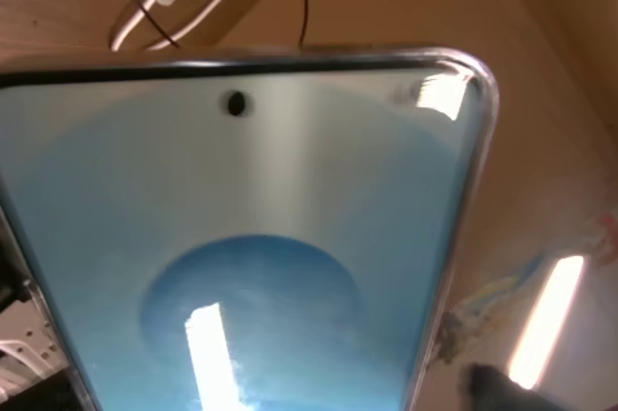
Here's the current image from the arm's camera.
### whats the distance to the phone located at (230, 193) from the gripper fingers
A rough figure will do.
That's about 5 cm.

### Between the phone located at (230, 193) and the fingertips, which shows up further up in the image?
In the image, the phone located at (230, 193) appears further up.

